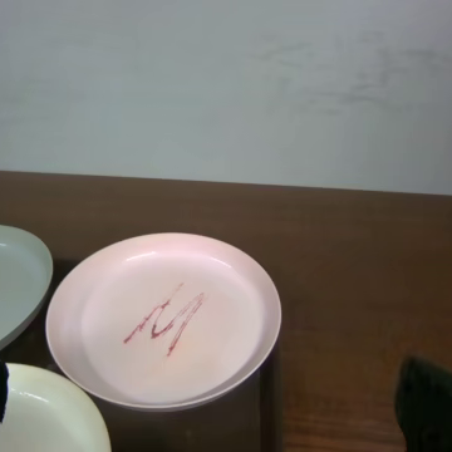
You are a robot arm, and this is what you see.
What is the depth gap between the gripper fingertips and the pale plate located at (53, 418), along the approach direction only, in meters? Something like 0.113 m.
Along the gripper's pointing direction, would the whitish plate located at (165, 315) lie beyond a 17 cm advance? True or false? true
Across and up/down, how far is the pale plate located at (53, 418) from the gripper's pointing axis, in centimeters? Aligning the claw with the pale plate located at (53, 418) in the gripper's frame takes 9.4 cm to the left and 15.1 cm down.
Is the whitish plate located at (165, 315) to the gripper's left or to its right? Left, that's it.
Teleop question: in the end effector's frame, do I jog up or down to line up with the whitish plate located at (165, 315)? To aim directly at the whitish plate located at (165, 315), the end effector must shift, in its own frame, down.
